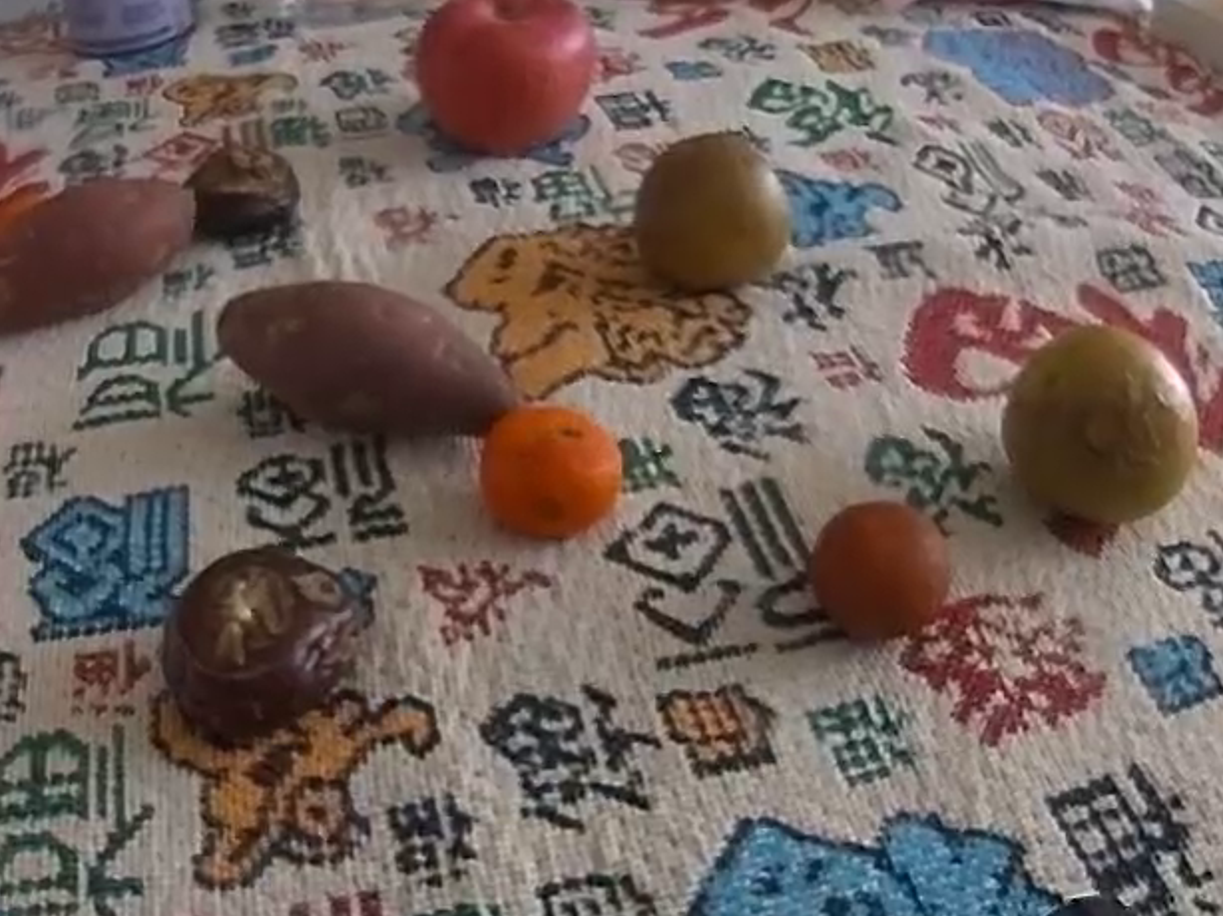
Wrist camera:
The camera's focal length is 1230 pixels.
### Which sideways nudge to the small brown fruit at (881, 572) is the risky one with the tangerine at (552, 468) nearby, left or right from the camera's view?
left

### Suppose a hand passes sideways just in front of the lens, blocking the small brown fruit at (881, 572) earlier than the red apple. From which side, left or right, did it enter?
right

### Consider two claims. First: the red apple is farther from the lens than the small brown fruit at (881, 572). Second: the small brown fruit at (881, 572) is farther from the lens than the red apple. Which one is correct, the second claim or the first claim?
the first claim

